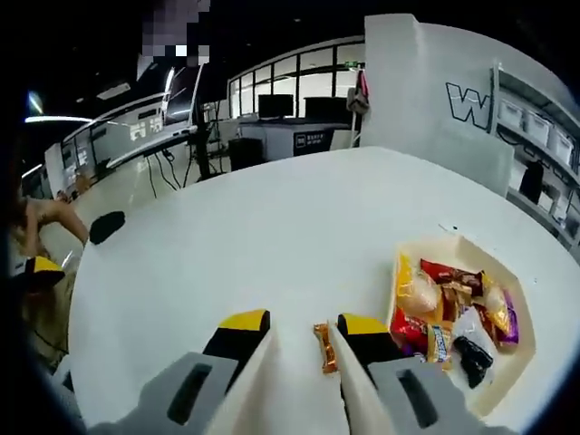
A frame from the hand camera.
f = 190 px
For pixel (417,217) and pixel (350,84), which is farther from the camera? pixel (350,84)
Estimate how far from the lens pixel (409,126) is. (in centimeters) 183 cm
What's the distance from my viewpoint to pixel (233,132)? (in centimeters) 394 cm
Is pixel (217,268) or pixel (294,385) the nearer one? pixel (294,385)
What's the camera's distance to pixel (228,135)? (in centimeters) 392 cm
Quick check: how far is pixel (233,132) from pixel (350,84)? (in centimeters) 284 cm
